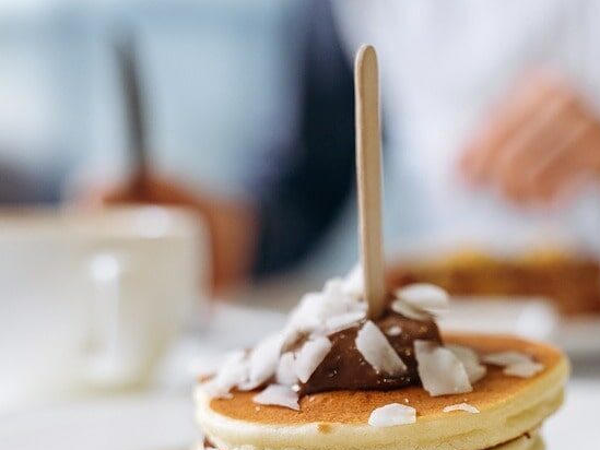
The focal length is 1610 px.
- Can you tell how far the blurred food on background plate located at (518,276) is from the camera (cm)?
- 79.5cm
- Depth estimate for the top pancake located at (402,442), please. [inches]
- 16.4in
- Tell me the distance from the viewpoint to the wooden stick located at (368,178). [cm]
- 45.9cm
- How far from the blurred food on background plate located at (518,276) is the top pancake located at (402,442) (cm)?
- 38.6cm
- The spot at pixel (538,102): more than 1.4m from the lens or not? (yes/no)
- no
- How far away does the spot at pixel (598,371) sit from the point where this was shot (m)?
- 0.686m
